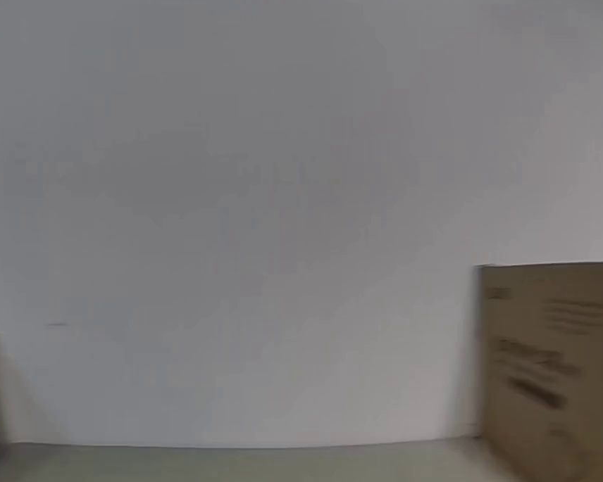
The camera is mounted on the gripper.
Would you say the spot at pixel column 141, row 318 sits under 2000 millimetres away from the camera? yes
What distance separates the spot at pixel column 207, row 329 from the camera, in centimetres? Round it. 105 centimetres
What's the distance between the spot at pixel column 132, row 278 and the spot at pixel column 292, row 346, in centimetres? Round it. 49 centimetres
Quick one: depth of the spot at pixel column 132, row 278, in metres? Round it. 1.05 metres
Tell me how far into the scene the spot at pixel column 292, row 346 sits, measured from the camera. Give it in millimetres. 1064 millimetres
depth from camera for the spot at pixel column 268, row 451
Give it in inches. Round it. 39 inches
